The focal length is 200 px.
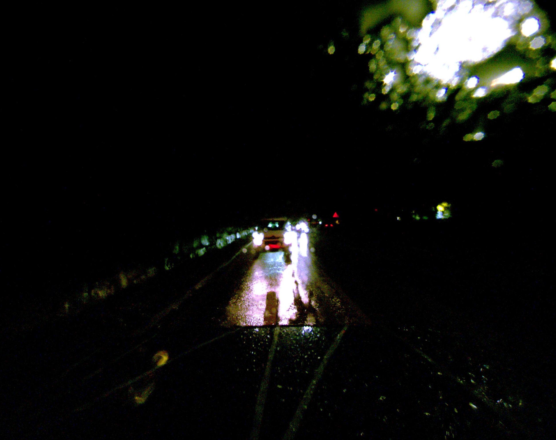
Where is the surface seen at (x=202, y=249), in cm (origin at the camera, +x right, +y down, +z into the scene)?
(-303, 117, 805)

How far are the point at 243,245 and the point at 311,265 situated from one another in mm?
6482

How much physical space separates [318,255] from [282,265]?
252cm

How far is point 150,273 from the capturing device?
4784mm

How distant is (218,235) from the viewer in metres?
10.5

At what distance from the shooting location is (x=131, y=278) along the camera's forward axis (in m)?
4.10

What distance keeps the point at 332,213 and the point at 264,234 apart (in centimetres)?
2123

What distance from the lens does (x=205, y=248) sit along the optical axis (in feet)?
28.2

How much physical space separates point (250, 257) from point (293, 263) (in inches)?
94.7

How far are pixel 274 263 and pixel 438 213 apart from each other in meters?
81.6

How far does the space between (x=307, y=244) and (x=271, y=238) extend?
569 cm

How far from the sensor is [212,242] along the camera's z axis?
367 inches

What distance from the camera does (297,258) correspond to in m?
9.12

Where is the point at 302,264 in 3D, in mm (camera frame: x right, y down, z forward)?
(962, 1722, 7737)

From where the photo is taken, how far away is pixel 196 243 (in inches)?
298

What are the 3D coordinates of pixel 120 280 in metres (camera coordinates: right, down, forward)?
(-3.01, 1.16, 3.86)

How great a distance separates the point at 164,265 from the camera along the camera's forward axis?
17.7 feet

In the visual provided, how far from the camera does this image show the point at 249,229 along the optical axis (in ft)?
74.4
